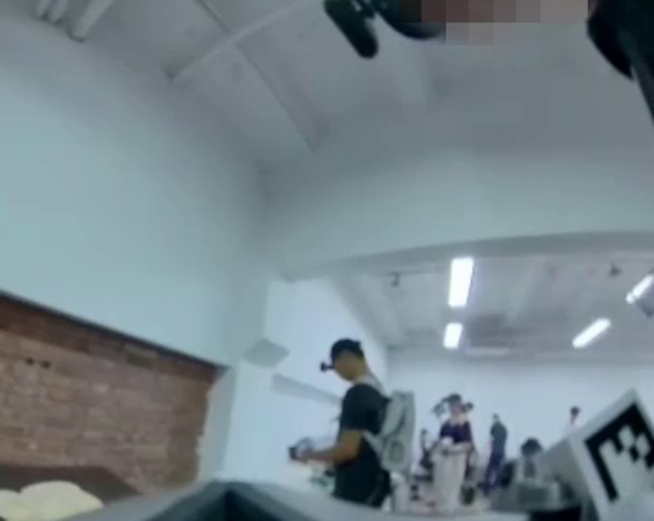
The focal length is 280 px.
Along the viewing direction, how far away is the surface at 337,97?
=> 214.2 cm
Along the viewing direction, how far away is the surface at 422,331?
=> 551.6 cm
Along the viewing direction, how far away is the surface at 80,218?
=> 89.1 cm
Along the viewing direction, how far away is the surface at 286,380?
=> 228.3 cm
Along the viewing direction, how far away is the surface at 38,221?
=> 72.2 cm
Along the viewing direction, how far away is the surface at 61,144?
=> 86.3 cm
